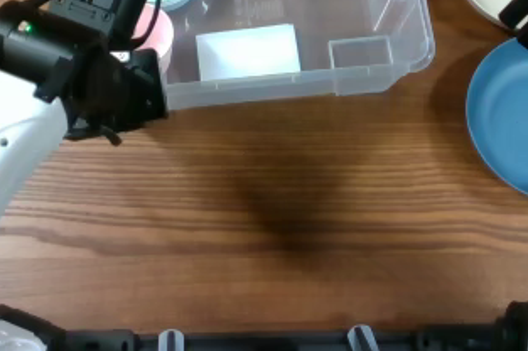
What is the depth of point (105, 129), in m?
0.67
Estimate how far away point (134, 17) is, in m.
0.60
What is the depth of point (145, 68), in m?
0.68
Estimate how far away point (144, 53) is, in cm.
68.1
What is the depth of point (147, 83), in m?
0.68
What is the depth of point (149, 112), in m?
0.67
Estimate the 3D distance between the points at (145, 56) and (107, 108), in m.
0.08
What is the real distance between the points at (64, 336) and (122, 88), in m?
0.26
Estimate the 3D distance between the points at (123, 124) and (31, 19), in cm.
18.5
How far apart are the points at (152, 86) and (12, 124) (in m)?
0.22
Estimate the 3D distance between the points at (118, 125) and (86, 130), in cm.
2.9
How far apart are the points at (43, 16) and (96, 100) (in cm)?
7.0
